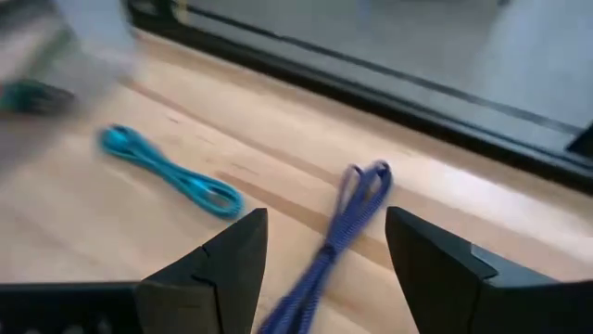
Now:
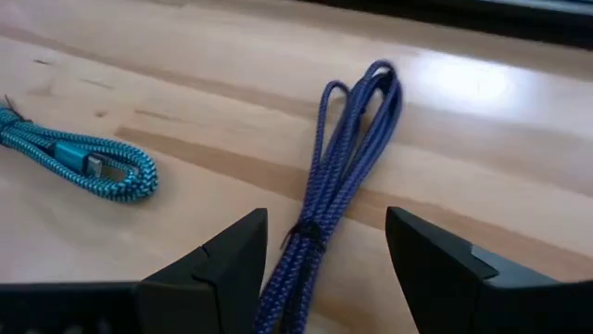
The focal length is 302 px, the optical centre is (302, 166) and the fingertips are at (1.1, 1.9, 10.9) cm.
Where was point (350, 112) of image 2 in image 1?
[360, 187]
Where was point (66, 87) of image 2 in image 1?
[189, 140]
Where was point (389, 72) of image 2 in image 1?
[386, 168]
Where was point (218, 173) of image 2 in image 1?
[278, 211]
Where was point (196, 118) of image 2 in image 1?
[267, 174]
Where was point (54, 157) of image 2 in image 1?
[189, 187]
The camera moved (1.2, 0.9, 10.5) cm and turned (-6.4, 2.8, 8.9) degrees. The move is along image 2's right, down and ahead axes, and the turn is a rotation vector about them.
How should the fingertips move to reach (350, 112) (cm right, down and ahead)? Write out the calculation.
Match in image 1: (360, 187)
Lens distortion: small
With the camera's turn undone = (360, 187) rotated by (6.4, -2.8, -8.9) degrees = (345, 145)
Disparity in y = 145 − 112 = 33 px
Pixels from centre = 145 − 166 = -21 px
Depth = (focal length × move down − pixels from centre × move ahead) / disparity = (302 × 0.9 − (-21) × 10.5) / 33 = (271.8 − (-220.5)) / 33 = 492.3 / 33 = 14.9 cm
Right of the camera = (x − centre x) × depth / focal length = (350 − 302) × 14.9 / 302 = 2.4 cm
Down from the camera = (y − centre y) × depth / focal length = (112 − 166) × 14.9 / 302 = -2.7 cm
From the fingertips = (right, down, depth) − fingertips = (2.4, -2.7, 14.9) − (1.1, 1.9, 10.9) = (1.3, -4.6, 4.0) cm
If I closed now, would that point be between the fingertips? no
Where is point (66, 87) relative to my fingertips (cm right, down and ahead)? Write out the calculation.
Match in image 1: (189, 140)
Lens distortion: small
With the camera's turn undone = (189, 140) rotated by (6.4, -2.8, -8.9) degrees = (165, 125)
Disparity in x = 165 − 66 = 99 px
Pixels from centre = 165 − 302 = -137 px
Depth = (focal length × move right − pixels from centre × move ahead) / disparity = (302 × 1.2 − (-137) × 10.5) / 99 = (362.4 − (-1438.5)) / 99 = 1800.9 / 99 = 18.2 cm
Right of the camera ≈ -14.5 cm
Down from the camera ≈ -4.8 cm
From the fingertips = (right, down, depth) − fingertips = (-14.5, -4.8, 18.2) − (1.1, 1.9, 10.9) = (-15.6, -6.7, 7.3) cm
If I closed now, would that point be between the fingertips? no
